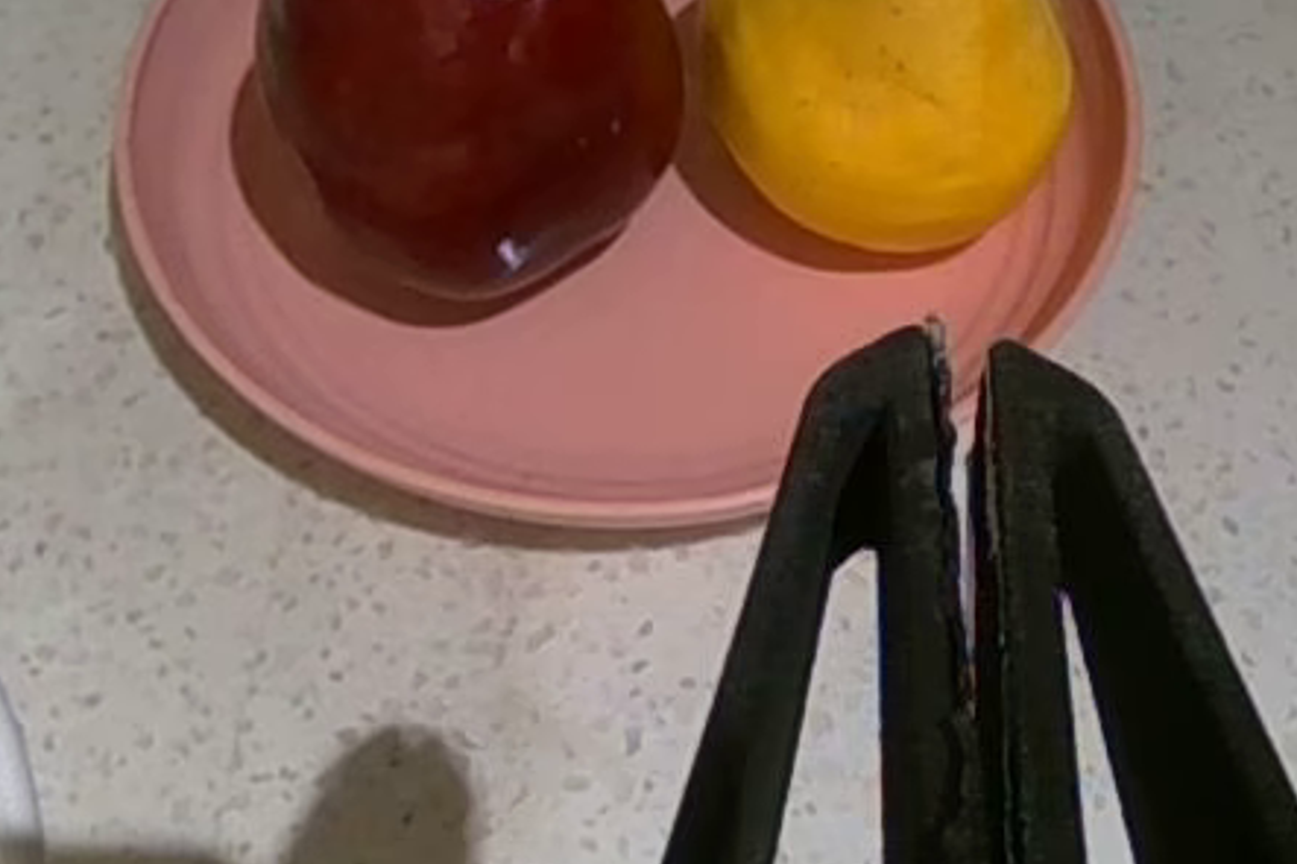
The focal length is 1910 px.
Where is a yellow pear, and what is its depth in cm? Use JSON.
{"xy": [882, 1], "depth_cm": 31.2}
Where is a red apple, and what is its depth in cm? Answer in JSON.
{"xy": [466, 60], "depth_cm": 29.0}
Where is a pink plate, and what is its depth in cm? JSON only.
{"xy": [584, 402], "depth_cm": 33.4}
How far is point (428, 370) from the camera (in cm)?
33.6
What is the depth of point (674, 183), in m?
0.361
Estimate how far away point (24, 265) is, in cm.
35.1
